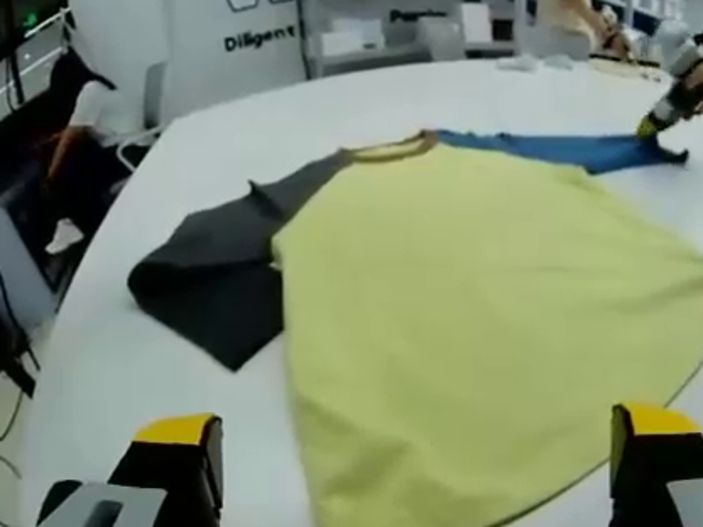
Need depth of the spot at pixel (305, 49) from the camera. 234.1 cm
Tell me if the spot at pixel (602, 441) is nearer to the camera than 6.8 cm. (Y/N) N
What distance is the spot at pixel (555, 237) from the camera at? 27.0 cm
